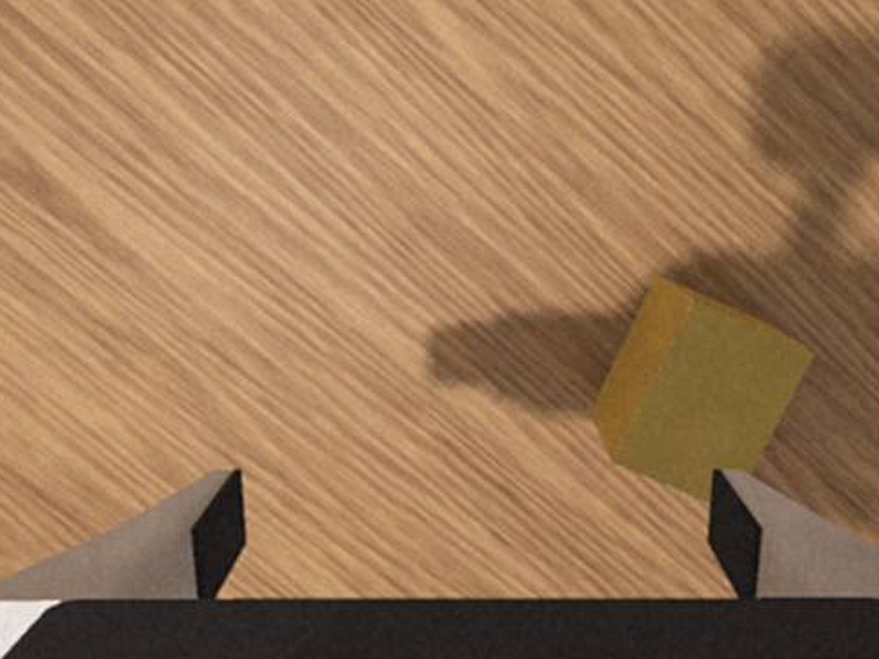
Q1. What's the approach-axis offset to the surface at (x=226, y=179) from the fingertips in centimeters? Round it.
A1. The surface at (x=226, y=179) lies ahead of the gripper tips, along the gripper axis, by 18 centimetres.

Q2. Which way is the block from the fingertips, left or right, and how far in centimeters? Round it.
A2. The lateral offset of the block from the gripper fingertips is 8 centimetres to the right.

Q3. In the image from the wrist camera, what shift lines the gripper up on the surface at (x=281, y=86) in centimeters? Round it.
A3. To face the surface at (x=281, y=86) head-on, the hand should translate 8 centimetres to the left and 9 centimetres up.

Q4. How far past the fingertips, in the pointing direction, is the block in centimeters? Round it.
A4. Along where the gripper points, the separation between its tips and the block is 12 centimetres.

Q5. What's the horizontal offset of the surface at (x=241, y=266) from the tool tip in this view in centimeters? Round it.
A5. The lateral move that lines the hand up with the surface at (x=241, y=266) is 10 centimetres to the left.

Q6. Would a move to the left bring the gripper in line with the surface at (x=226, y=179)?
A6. Yep.

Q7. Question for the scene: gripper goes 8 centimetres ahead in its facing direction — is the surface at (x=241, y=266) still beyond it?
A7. Yep.

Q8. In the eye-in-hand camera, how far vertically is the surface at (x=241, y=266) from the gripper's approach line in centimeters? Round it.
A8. In the wrist camera image, the vertical offset of the surface at (x=241, y=266) from the gripper's pointing line is 2 centimetres up.

